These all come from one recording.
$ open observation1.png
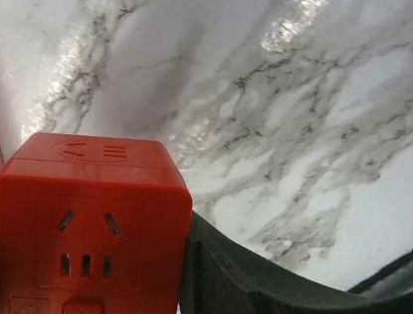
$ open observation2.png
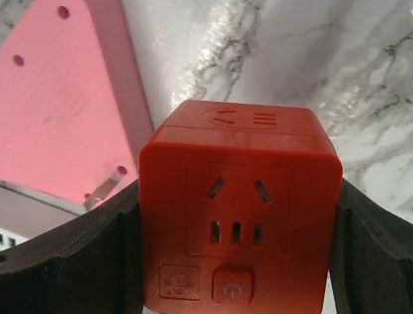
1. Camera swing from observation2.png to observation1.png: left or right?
right
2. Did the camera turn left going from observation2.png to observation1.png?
no
